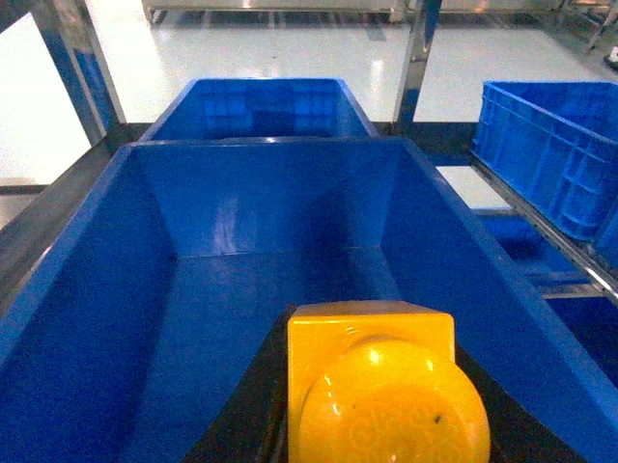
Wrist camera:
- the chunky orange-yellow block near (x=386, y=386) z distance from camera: 62 mm.
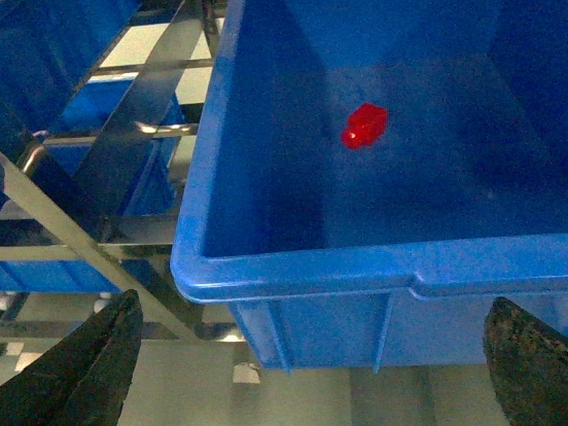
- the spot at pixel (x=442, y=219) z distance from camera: 432 mm.
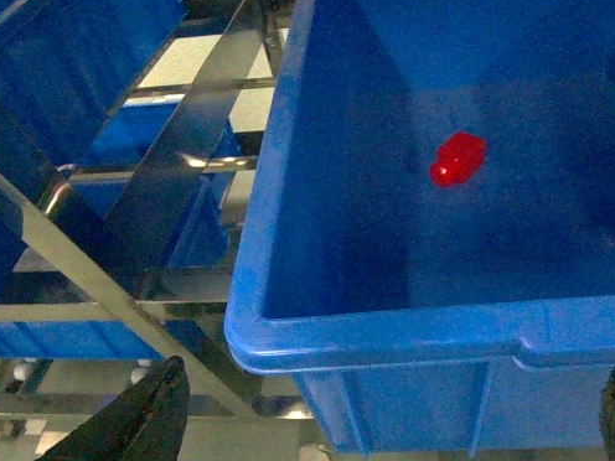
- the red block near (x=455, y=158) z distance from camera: 488 mm.
